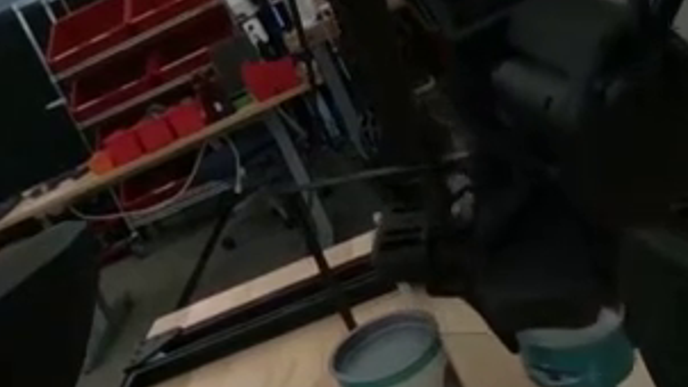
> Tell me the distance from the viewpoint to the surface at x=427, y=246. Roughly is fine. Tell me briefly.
The camera sees the surface at x=427, y=246 at a depth of 0.4 metres.
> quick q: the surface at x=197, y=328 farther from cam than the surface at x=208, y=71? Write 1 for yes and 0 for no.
0
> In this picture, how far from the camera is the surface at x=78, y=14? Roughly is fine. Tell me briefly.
The surface at x=78, y=14 has a depth from the camera of 4.5 metres.
